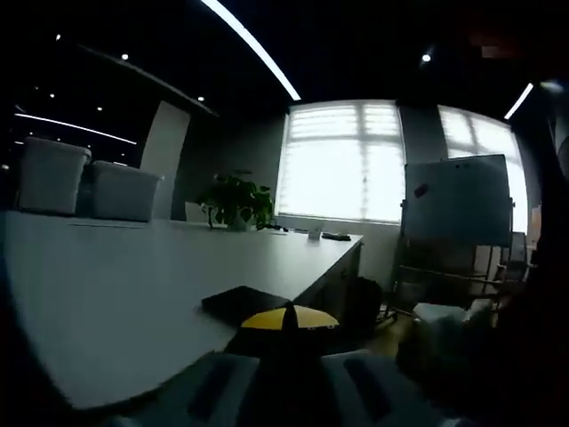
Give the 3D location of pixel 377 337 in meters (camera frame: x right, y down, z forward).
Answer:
(0.660, 0.897, 1.071)

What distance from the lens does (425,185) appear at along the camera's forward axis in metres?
1.112

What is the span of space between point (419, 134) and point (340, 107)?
1236mm

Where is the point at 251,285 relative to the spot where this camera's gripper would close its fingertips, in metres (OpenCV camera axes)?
(-0.035, 0.018, 0.053)

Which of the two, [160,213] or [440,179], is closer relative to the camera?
[440,179]

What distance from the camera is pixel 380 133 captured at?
84.34 inches

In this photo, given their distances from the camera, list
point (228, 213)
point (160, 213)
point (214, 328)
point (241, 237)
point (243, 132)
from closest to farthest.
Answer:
1. point (214, 328)
2. point (241, 237)
3. point (228, 213)
4. point (160, 213)
5. point (243, 132)

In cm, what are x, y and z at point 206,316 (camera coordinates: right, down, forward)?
(-5.4, 6.5, 10.3)

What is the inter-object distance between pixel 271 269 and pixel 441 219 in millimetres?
1313

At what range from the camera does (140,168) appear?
6.950 feet

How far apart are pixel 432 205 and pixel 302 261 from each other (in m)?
1.258

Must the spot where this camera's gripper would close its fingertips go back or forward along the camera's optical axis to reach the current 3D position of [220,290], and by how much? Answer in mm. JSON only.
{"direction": "forward", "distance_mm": 27}

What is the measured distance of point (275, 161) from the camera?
2761 millimetres

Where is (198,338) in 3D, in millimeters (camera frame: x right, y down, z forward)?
(-49, 65, 77)

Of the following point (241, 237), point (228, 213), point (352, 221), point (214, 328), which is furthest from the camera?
point (352, 221)

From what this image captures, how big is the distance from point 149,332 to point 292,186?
8.635 ft

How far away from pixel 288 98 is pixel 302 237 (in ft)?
9.463

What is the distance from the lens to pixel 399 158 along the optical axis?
2.008 metres

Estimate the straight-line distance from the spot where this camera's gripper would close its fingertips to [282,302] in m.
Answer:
0.022

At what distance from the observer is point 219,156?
129.03 inches

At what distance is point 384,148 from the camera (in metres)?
2.108

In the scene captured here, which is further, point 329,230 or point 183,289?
point 329,230

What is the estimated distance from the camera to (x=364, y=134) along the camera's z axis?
223.7 cm

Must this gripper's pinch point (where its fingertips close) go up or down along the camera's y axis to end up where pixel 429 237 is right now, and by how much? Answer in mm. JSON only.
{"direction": "down", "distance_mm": 98}

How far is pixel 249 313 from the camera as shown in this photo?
0.116 meters

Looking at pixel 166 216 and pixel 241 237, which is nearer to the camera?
pixel 241 237

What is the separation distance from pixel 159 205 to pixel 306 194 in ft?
7.802
